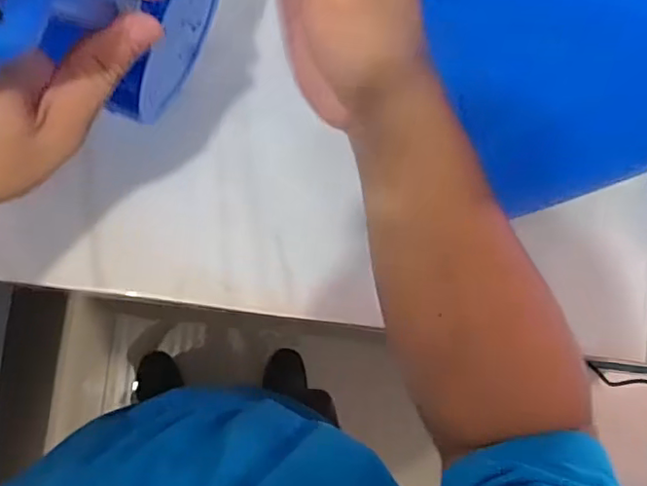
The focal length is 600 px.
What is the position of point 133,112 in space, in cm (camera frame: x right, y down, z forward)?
(-11.0, -7.5, 35.2)

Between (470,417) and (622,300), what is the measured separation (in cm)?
32.0

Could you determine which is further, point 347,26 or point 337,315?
point 337,315

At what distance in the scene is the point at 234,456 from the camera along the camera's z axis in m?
0.382

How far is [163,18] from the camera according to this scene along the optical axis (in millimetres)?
326

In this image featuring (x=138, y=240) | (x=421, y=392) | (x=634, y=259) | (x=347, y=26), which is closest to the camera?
(x=347, y=26)

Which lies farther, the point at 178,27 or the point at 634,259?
the point at 634,259

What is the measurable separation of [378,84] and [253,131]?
0.877 feet

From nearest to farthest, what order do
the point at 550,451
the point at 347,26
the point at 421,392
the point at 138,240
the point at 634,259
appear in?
the point at 347,26, the point at 550,451, the point at 421,392, the point at 138,240, the point at 634,259

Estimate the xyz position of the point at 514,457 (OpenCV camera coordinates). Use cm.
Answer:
(9.7, 11.0, 30.3)

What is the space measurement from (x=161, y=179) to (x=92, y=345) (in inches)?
38.57

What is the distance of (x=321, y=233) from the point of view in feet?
1.697

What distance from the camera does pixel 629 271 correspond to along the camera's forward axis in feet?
1.892

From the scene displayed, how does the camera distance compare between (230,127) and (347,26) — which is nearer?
(347,26)

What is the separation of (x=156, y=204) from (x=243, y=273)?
0.311 feet

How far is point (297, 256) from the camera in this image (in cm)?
52.0

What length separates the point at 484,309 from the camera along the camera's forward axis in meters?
0.324

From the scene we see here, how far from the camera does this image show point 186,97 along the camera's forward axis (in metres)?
0.511

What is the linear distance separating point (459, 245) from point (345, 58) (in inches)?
4.40

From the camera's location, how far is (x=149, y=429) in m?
0.433

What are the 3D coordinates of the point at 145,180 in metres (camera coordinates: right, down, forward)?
(-0.151, -0.052, 0.509)

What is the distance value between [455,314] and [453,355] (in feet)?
0.079

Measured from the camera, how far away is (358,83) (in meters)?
0.270
